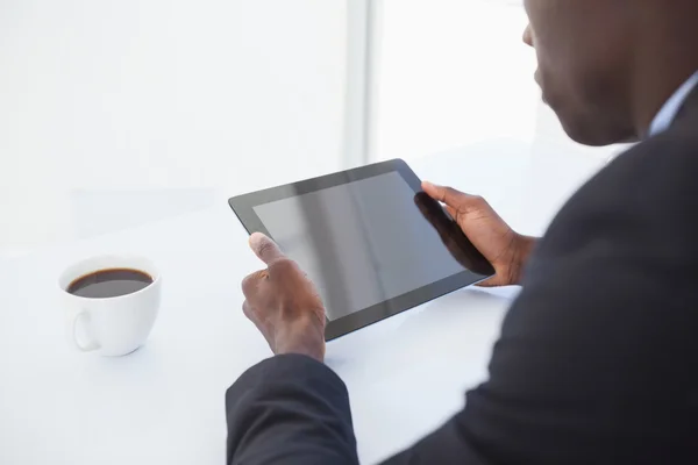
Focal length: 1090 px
1. Say which is nearer to the lens: pixel (325, 383) or the tablet @ (367, 241).
A) pixel (325, 383)
B) the tablet @ (367, 241)
A) pixel (325, 383)
2. Need depth of the white coffee cup @ (111, 312) from the camera.
A) 17.1 in
B) 74.6 in
C) 8.2 in
D) 35.7 in
D) 35.7 in
3. Of pixel (645, 380) and pixel (84, 390), which sits deeper in the scene?
A) pixel (645, 380)
B) pixel (84, 390)
B) pixel (84, 390)
4. In this picture, how far from the camera is pixel (520, 171)?
A) 9.8 in
B) 30.6 in
C) 54.2 in
D) 17.3 in
C) 54.2 in
5. need distance the white coffee cup @ (111, 312) to the tablet @ (367, 241)
A) 9.8 in
B) 6.0 in
A) 9.8 in
6. I'm wondering how far pixel (645, 380) is from pixel (84, 390).
A) 12.9 in
B) 6.1 in
C) 18.8 in
D) 8.9 in
C) 18.8 in
